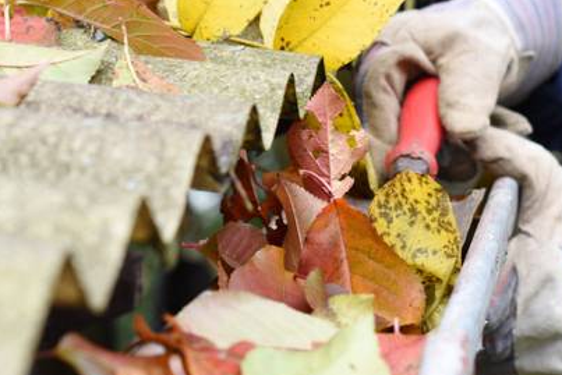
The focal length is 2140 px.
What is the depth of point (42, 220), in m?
1.008
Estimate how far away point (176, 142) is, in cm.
108.1
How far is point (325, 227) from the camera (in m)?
1.201
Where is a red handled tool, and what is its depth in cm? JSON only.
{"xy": [419, 130], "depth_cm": 140.4}
